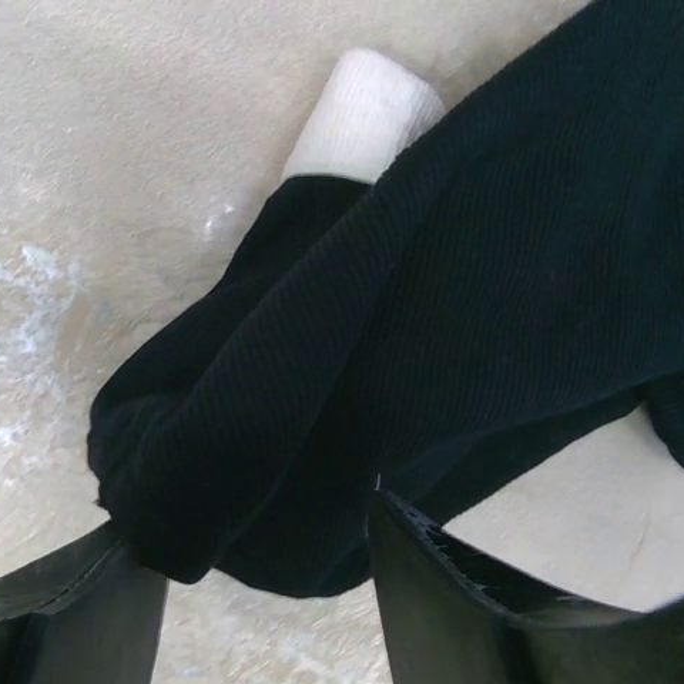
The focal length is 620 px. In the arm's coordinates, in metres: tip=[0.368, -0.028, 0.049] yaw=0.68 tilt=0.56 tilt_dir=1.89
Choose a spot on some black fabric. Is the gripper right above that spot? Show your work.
Black fabric: pixel (596, 257)
Going straight down, the gripper lands at: (265, 497)
Error right in the image ≈ 0.081 m
Error up in the image ≈ 0.057 m
Image right, in the arm's axes = (cos(yaw), sin(yaw)) = (cos(0.68), sin(0.68)) = (0.778, 0.629)
Image up, in the arm's axes = (-sin(yaw), cos(yaw)) = (-0.629, 0.778)
Move = error right * image right + error up * image up = 0.081 * (0.778, 0.629) + 0.057 * (-0.629, 0.778) = (0.027, 0.095) m
New position = tip + move = (0.368, -0.028) + (0.027, 0.095) = (0.395, 0.067) m
Length of the move = sqrt(0.027^2 + 0.095^2) = 0.099 m
Lined up (within 0.02 m)? 0.099 >= 0.02, so no
